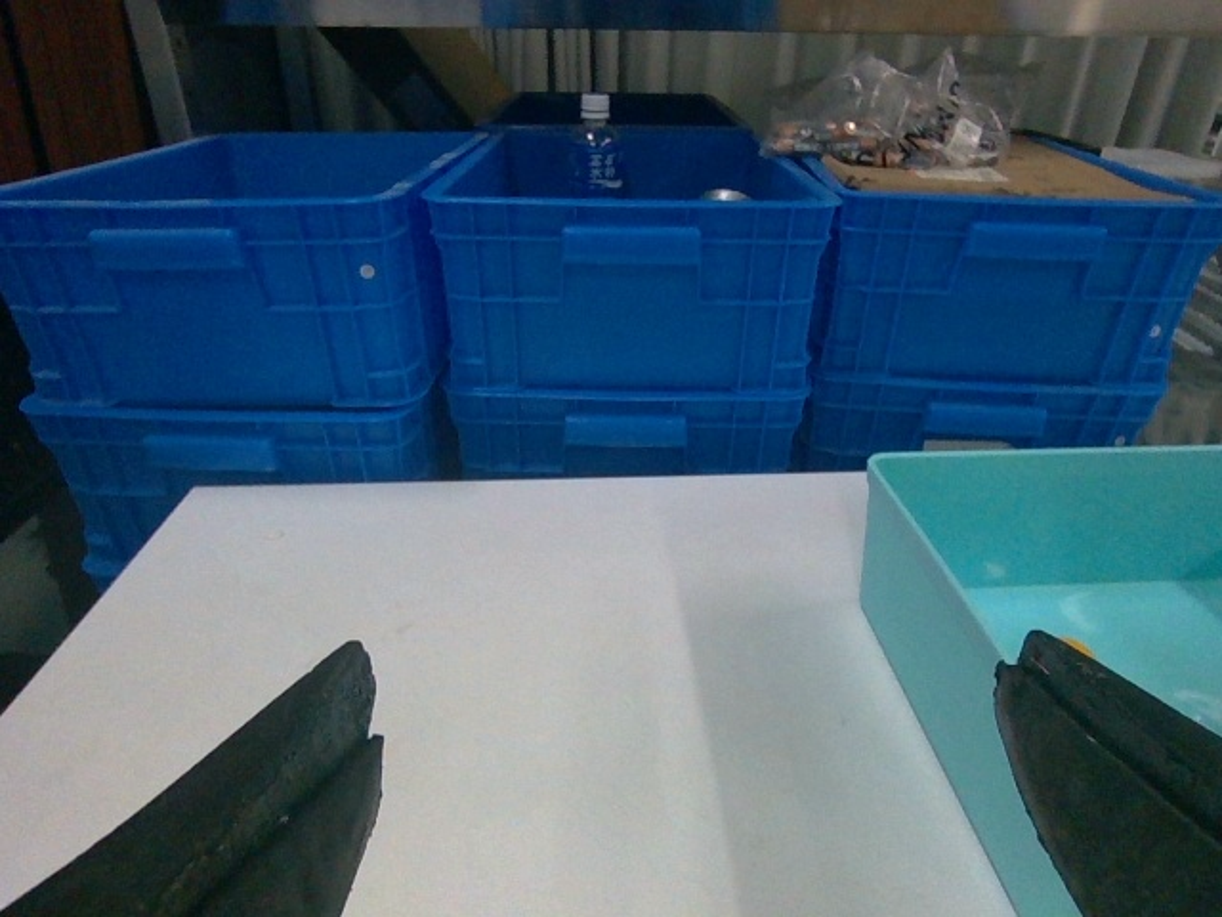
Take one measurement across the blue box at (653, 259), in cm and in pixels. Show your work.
Real size ≈ 29.0 cm
Edges: (443, 259), (818, 259)
Size in the image = 818 − 443 = 375 px
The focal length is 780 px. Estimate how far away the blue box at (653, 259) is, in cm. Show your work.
Depth = focal length × real size ÷ size in the image = 780 × 29.0 ÷ 375 = 60.3 cm
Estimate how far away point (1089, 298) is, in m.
0.65
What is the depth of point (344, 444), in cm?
61.6
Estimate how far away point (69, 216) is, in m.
0.53
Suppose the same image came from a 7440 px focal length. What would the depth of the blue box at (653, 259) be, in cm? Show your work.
Depth = focal length × real size ÷ size in the image = 7440 × 29.0 ÷ 375 = 575.4 cm
